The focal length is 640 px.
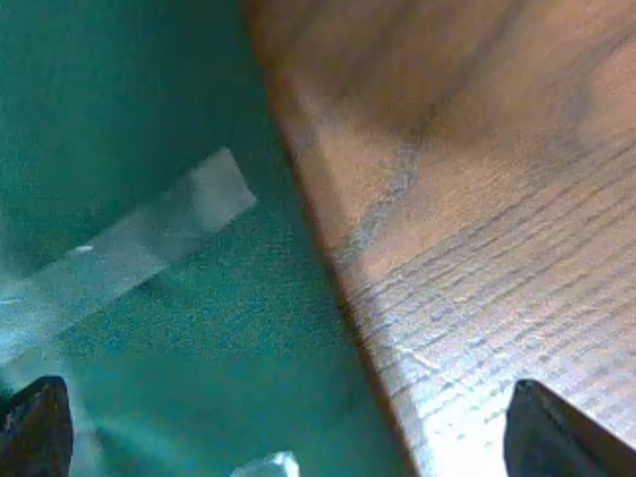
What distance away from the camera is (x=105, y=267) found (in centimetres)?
15.8

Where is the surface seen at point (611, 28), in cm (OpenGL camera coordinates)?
(6.2, 4.4, -13.4)

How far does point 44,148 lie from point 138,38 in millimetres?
36

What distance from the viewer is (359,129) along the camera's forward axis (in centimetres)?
14.5

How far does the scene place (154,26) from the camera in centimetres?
14.3

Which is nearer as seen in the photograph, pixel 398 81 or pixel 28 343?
pixel 398 81

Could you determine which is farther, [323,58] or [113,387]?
[113,387]

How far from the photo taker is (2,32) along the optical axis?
0.146m

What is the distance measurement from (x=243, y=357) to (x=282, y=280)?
0.022 meters

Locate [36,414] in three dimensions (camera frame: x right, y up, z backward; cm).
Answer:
(-3.6, -2.3, -8.2)

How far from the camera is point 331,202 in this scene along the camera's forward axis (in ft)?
0.489

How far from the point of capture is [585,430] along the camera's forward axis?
0.079 metres

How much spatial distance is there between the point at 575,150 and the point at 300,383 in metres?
0.083

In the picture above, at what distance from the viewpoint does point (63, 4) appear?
5.62 inches

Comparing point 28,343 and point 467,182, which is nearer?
point 467,182

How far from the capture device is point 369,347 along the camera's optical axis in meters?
0.155

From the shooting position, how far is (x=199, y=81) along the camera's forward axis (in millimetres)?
145

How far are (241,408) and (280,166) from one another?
0.062 meters

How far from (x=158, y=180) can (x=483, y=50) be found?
0.080 meters

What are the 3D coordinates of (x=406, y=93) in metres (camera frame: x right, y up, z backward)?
(0.020, 0.032, -0.142)

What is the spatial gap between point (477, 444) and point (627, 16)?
102 millimetres
